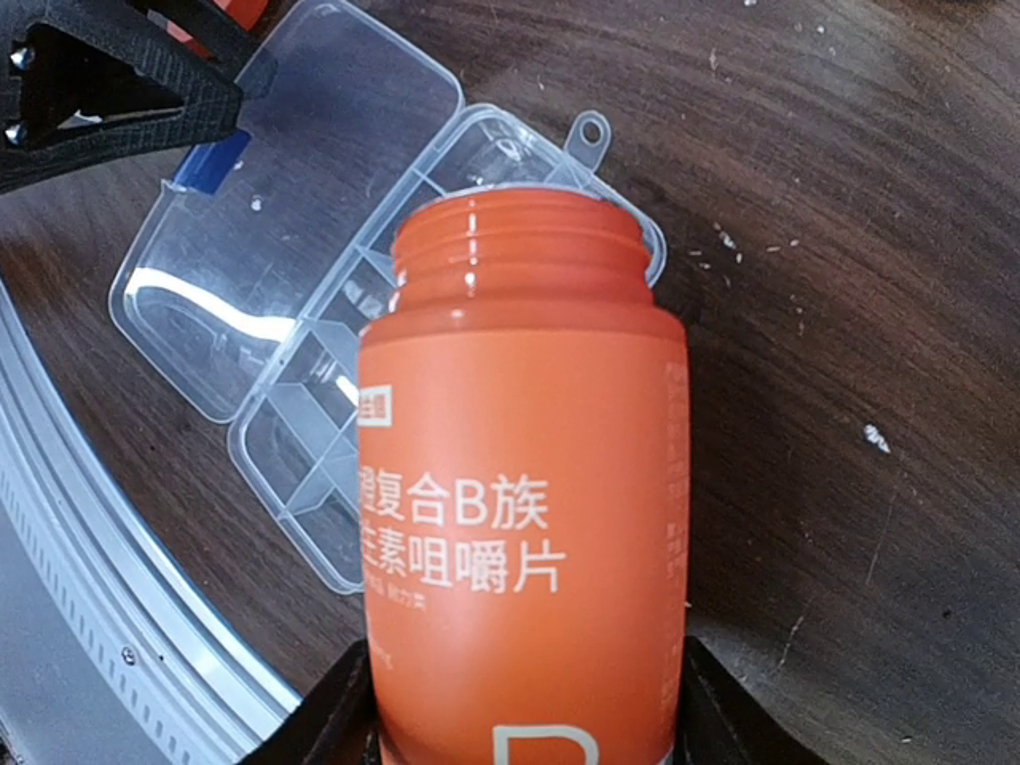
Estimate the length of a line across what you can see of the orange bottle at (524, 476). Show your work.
Physical span ≈ 4.4 cm
Endpoints: (360, 476), (687, 476)
Span in pixels = 687 − 360 = 327 px
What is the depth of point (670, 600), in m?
0.07
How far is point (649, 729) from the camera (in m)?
0.06
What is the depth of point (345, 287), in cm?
15.6
